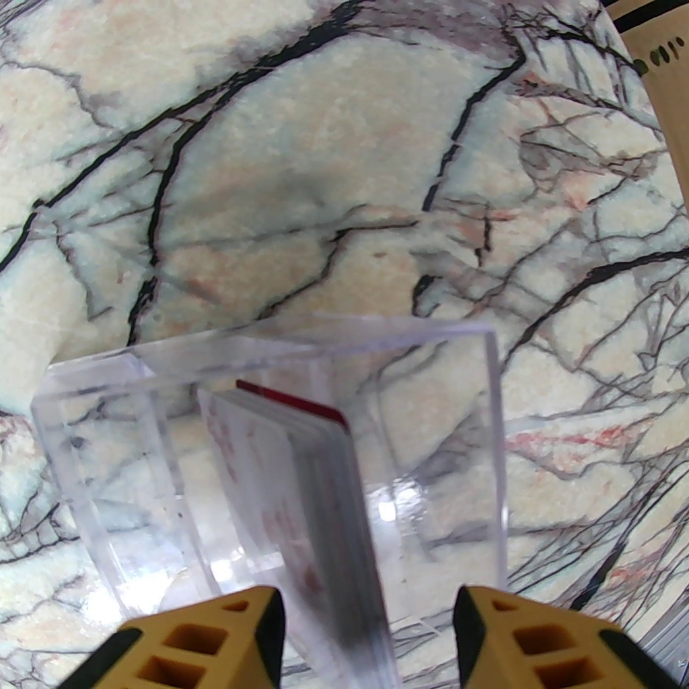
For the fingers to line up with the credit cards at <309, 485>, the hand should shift 14 mm left.
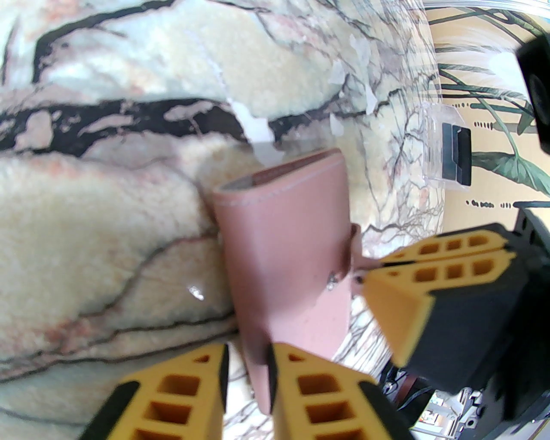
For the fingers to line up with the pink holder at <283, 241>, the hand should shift 16 mm right.
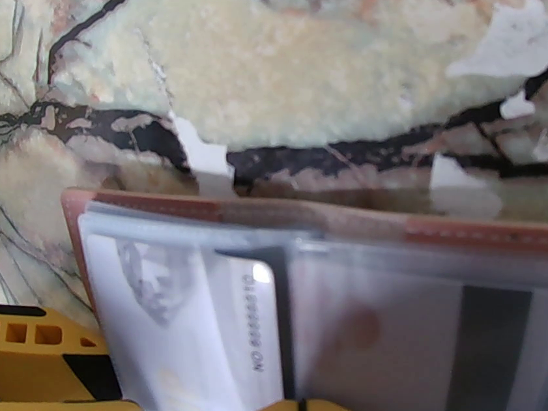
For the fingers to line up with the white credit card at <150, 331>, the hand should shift 45 mm left.
